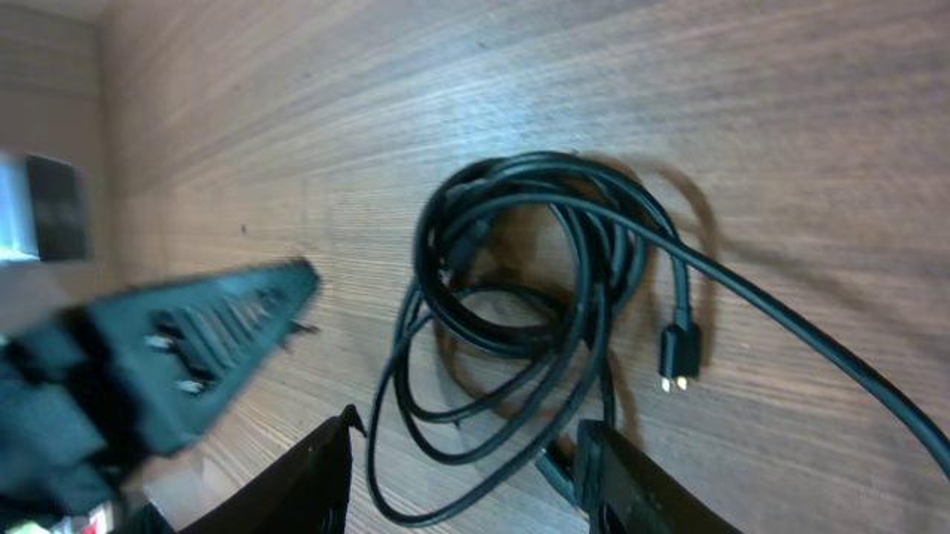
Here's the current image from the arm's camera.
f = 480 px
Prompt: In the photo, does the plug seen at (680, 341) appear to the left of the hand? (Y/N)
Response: N

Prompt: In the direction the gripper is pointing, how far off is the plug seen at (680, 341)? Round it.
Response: Approximately 9 cm.

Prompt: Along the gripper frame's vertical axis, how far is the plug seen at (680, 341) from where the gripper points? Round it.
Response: Down: 3 cm.

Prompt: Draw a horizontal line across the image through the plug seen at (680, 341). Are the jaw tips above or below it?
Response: Below.

